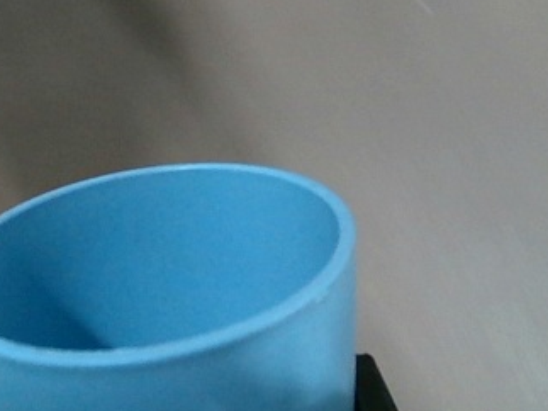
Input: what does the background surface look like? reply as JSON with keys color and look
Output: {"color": "grey-brown", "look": "plain and blurry"}
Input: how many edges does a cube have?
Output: A cube has 12 edges.
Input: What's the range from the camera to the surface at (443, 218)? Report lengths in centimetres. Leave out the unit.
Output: 30.6
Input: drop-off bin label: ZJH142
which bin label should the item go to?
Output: It should go to the bin labelled ZJH142.
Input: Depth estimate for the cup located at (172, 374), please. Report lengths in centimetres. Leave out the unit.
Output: 9.9
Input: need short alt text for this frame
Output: Close-up of a blue, round-rimmed container against a blurry grey-brown surface.
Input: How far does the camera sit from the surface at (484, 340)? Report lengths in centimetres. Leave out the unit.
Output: 31.1
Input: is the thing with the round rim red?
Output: No, it's blue.
